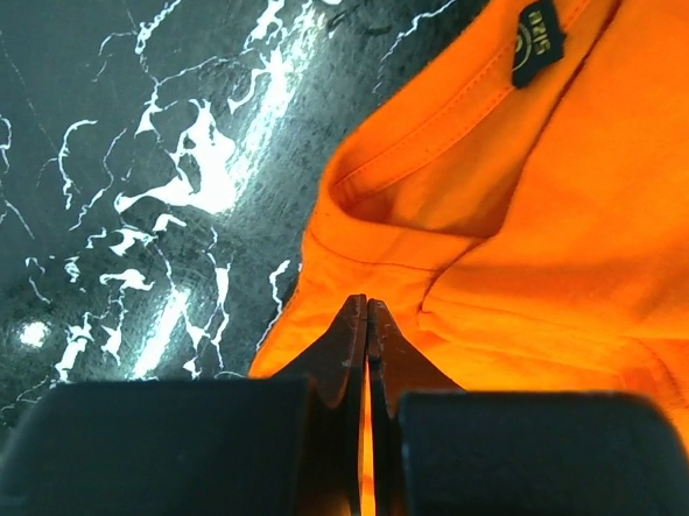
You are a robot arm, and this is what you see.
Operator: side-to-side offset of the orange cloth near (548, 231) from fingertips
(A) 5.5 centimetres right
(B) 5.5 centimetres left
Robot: A
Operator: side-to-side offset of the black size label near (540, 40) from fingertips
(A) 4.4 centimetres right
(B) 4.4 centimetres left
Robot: A
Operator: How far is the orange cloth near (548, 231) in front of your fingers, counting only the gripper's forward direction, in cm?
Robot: 1.4 centimetres
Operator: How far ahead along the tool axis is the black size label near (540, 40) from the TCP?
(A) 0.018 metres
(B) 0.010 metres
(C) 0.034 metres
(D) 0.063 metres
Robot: C
